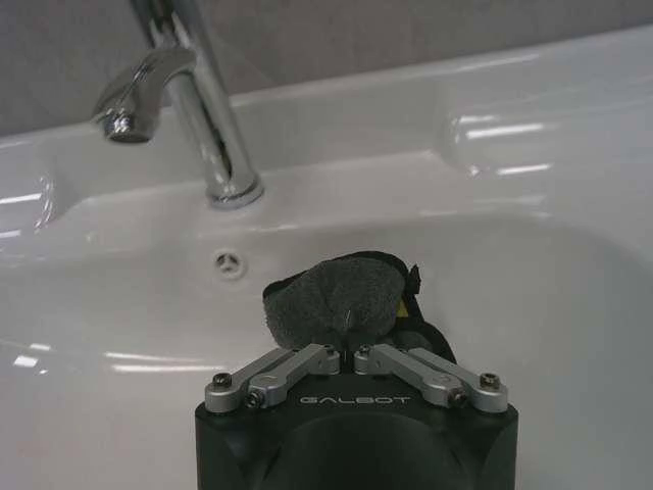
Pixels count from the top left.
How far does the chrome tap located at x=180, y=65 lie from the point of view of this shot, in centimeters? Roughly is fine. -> 25 centimeters
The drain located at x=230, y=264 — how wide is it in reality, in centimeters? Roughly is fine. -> 3 centimeters
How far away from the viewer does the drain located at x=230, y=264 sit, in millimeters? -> 328 millimeters
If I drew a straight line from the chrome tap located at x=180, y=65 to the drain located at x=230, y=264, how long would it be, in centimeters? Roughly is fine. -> 15 centimeters
